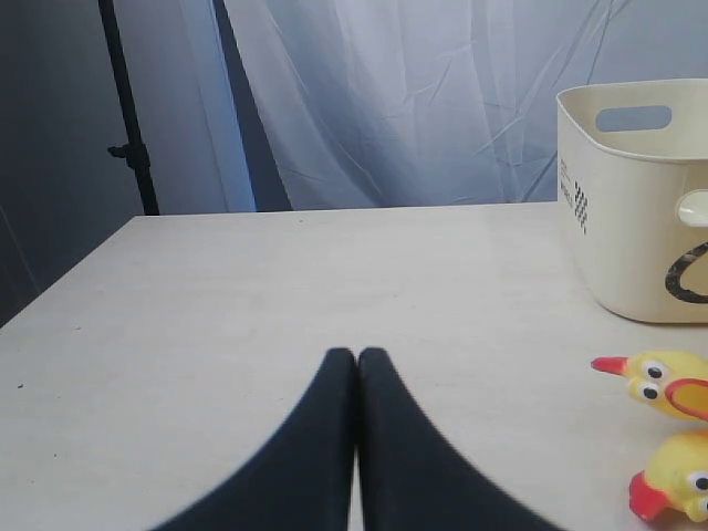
straight-line distance the black stand pole at pixel (x=127, y=111) to the heads at pixel (x=664, y=382): 30.1 inches
straight-line distance the point at (x=55, y=472) to the point at (x=402, y=439): 14.7 inches
the point at (x=475, y=502) / the point at (x=135, y=48) distance: 43.0 inches
depth of the heads at pixel (x=664, y=382): 11.2 inches
direct distance the point at (x=493, y=147)–the point at (x=288, y=447): 31.0 inches
depth at the black stand pole at pixel (x=127, y=111): 31.8 inches
